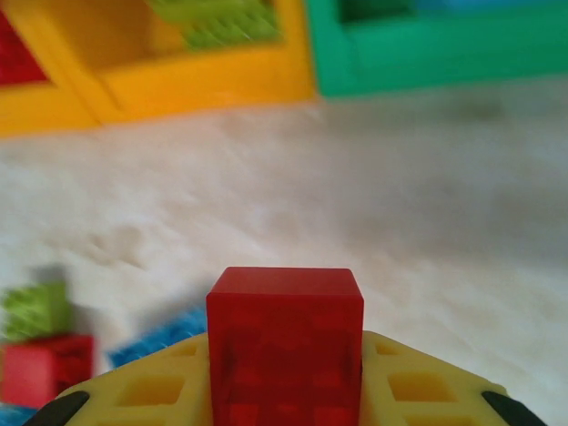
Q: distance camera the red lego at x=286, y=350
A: Close to 0.074 m.
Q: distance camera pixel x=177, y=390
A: Close to 0.068 m.
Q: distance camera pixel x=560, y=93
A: Close to 0.163 m.
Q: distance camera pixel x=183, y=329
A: Close to 0.182 m.
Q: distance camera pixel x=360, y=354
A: Close to 0.074 m.
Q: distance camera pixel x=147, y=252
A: Close to 0.216 m.
